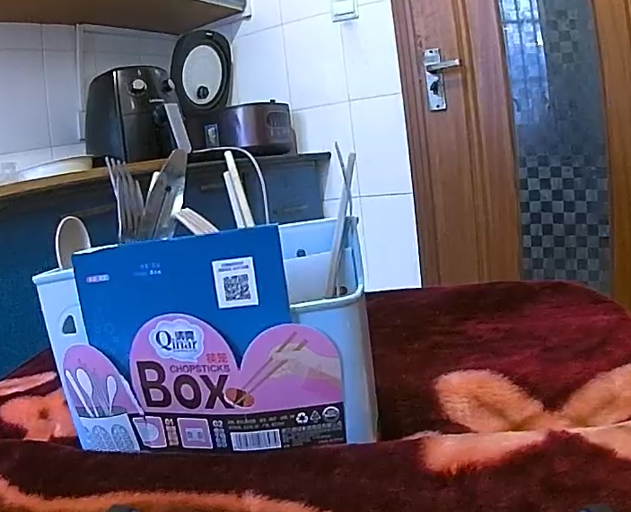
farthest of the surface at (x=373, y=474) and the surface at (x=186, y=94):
the surface at (x=186, y=94)
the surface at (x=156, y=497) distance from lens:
0.2 meters
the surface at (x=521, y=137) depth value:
1.4 meters
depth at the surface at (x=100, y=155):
1.3 meters
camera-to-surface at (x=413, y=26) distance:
1.4 meters
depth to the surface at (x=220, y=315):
0.3 meters
